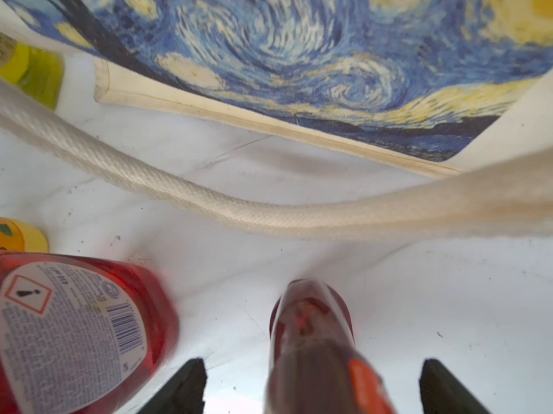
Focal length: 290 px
Pulled directly away from the camera, would the dark red bottle located at 41,336 lead the way ahead of the yellow-green bottle located at 26,66? Answer: no
Should a rope on the yellow-green bottle located at 26,66 be pulled rightwards to centre it in the frame? Answer: yes
Subtracting the camera distance of the dark red bottle located at 41,336 from that of the yellow-green bottle located at 26,66, is the result positive or negative? Answer: positive
If the robot grabbed at the view's centre and missed the dark red bottle located at 41,336, which way should the next attempt move, right or left? Answer: left
